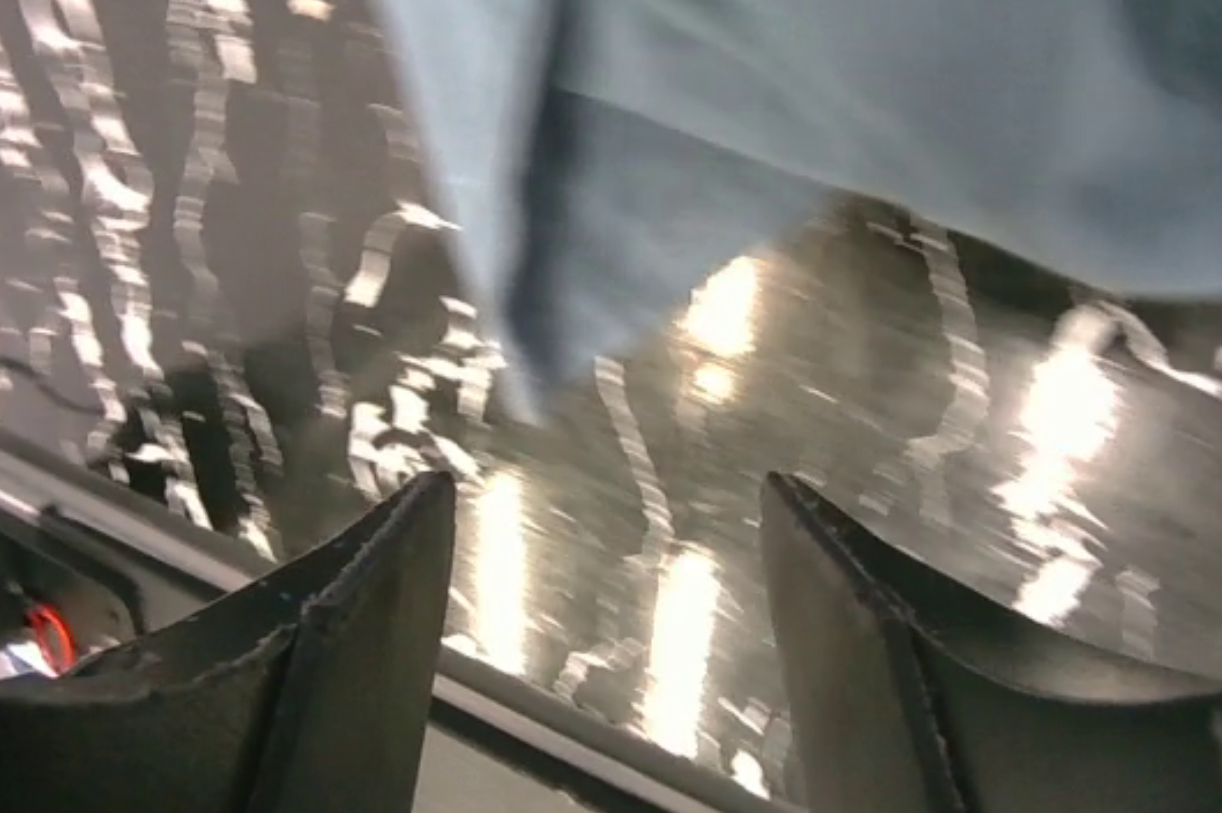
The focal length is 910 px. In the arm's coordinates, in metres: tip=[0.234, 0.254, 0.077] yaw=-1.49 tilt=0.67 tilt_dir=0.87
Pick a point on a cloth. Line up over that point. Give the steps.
Cloth: at (1045, 33)
Spot straight below the gripper: (756, 357)
Offset right in the image ≈ 0.049 m
Offset up in the image ≈ 0.069 m
Image right, in the arm's axes = (cos(yaw), sin(yaw)) = (cos(-1.49), sin(-1.49)) = (0.081, -0.997)
Image up, in the arm's axes = (-sin(yaw), cos(yaw)) = (0.997, 0.081)
Move = offset right · image right + offset up · image up = 0.049 · (0.081, -0.997) + 0.069 · (0.997, 0.081) = (0.073, -0.043) m
Target = tip + move = (0.234, 0.254) + (0.073, -0.043) = (0.307, 0.211) m
Distance to move = √(0.073² + (-0.043)²) = 0.085 m
Lined up before moving (within 0.02 m)? 0.085 ≥ 0.02, so no
